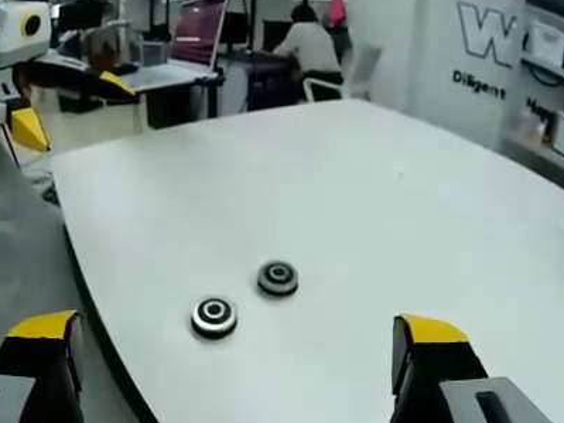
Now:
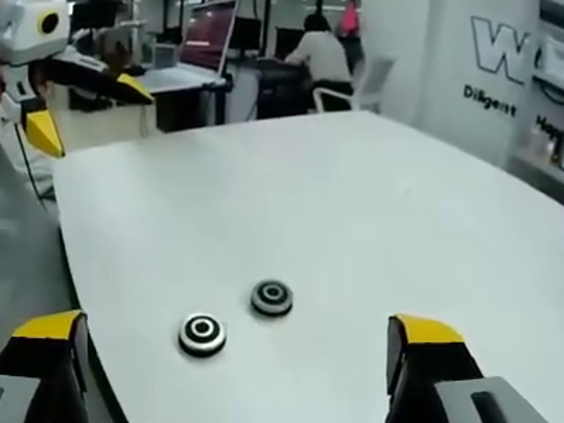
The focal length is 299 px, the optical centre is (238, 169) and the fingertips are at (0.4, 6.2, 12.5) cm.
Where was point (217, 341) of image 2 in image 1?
[229, 323]
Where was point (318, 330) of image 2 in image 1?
[324, 309]
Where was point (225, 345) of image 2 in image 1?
[236, 327]
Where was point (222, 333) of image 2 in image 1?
[233, 314]
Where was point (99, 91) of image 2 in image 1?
[84, 91]
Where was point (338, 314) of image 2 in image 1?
[342, 292]
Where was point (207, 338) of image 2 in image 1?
[218, 320]
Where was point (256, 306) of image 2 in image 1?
[263, 286]
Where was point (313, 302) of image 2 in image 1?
[317, 281]
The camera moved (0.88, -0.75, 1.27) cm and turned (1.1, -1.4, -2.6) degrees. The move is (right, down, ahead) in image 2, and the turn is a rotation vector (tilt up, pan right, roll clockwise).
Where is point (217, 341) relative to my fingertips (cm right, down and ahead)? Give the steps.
Same point in image 1: (229, 323)
Lens distortion: too large to triangulate
Depth ≈ 22.5 cm
Right of the camera ≈ -1.8 cm
Down from the camera ≈ 14.7 cm
From the fingertips = (right, down, depth) - fingertips = (-1.8, 14.7, 22.5) - (0.4, 6.2, 12.5) = (-2.2, 8.5, 10.0) cm
Between the fingers? no
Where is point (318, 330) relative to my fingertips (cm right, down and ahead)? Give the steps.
Same point in image 1: (324, 309)
Lens distortion: too large to triangulate
Depth ≈ 25.8 cm
Right of the camera ≈ 8.0 cm
Down from the camera ≈ 15.9 cm
From the fingertips = (right, down, depth) - fingertips = (8.0, 15.9, 25.8) - (0.4, 6.2, 12.5) = (7.6, 9.7, 13.3) cm
Between the fingers? no
